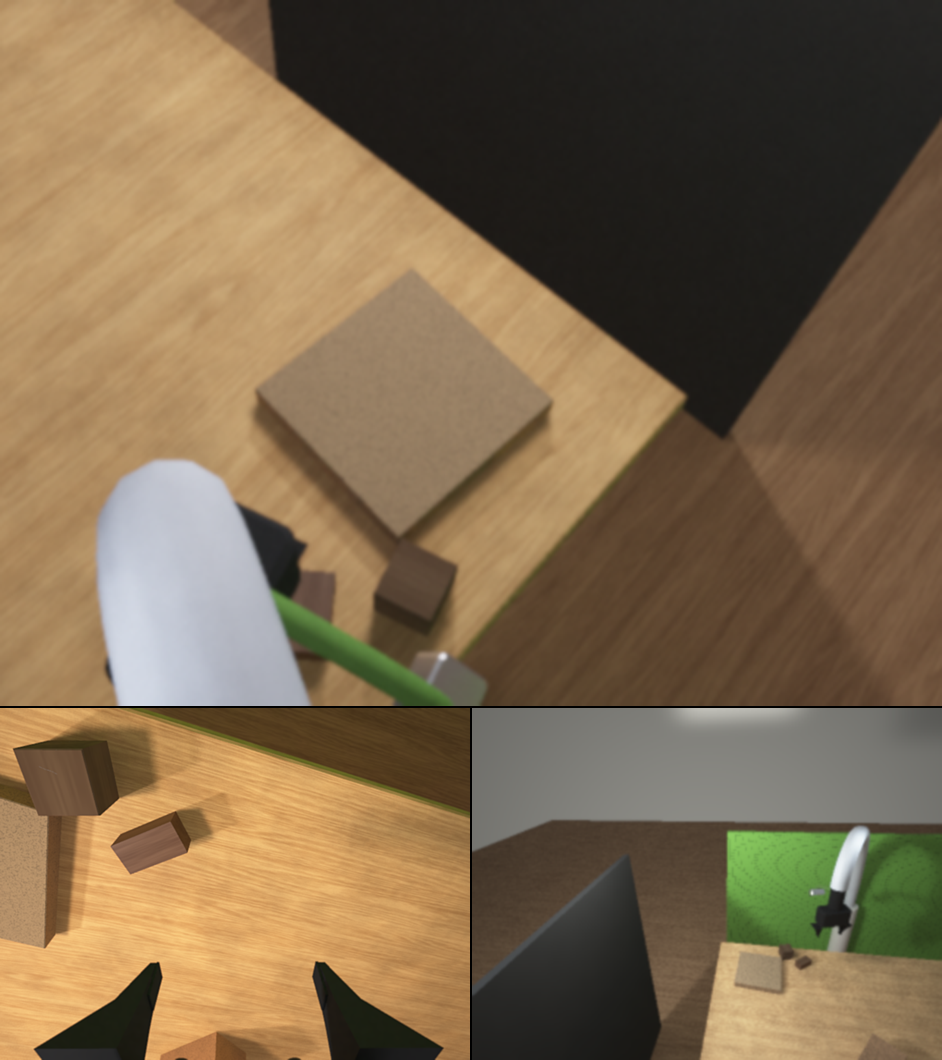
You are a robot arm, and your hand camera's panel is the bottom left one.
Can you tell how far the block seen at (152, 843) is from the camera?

0.230 metres

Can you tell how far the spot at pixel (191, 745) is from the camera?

0.215 metres

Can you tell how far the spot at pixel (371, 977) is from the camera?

0.363 metres

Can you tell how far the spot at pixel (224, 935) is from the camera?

0.321 metres

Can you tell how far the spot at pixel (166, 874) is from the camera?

0.276 metres

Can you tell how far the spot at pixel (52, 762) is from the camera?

0.180 metres

